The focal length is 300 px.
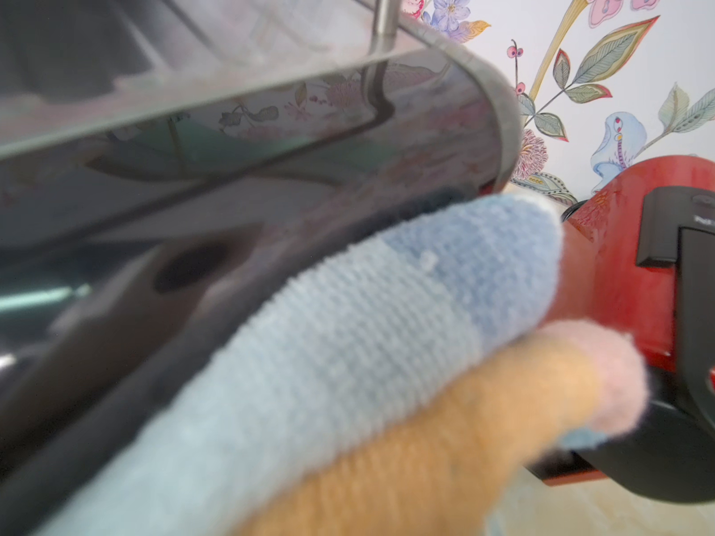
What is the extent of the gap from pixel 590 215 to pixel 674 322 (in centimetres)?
13.0

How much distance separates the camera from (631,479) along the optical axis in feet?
0.473

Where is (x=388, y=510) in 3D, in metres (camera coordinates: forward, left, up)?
(0.036, -0.004, -0.026)

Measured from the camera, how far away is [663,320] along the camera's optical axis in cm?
13.4

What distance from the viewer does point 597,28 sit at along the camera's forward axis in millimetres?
337

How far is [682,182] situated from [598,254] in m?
0.074

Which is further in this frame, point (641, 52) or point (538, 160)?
point (538, 160)

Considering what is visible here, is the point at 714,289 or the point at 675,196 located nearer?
the point at 714,289

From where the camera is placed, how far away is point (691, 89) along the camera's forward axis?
33.7 cm

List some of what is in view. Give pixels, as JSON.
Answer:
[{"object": "cloth", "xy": [343, 353]}]

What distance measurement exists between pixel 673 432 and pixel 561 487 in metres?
0.193

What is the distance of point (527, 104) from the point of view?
420 millimetres

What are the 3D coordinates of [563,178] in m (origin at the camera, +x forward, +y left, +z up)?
(0.470, -0.335, 0.136)

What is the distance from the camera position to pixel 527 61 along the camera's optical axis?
386 millimetres

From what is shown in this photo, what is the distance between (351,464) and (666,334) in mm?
165

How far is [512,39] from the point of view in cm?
37.9

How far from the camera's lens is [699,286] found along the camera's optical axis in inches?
5.40

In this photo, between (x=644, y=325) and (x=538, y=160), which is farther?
(x=538, y=160)
